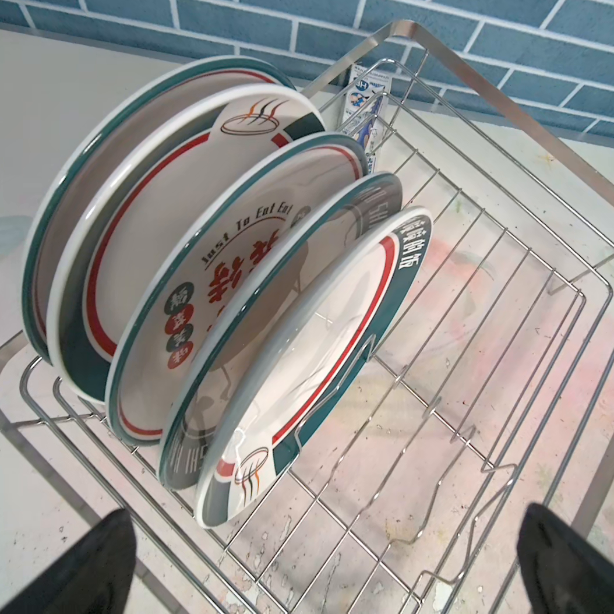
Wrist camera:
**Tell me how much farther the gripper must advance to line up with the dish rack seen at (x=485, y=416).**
21.1 centimeters

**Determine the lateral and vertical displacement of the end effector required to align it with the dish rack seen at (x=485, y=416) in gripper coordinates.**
15.1 centimeters to the right, 16.4 centimeters down

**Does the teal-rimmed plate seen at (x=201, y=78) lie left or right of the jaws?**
left

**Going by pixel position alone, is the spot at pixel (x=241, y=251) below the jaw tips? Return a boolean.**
false

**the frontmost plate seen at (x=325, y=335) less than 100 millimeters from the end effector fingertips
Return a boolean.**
false

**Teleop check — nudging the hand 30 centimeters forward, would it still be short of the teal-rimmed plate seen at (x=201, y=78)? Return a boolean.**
false

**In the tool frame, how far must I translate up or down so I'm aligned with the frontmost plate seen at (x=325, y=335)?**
5.2 centimeters down

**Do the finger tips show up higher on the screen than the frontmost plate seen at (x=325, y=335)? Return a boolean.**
false

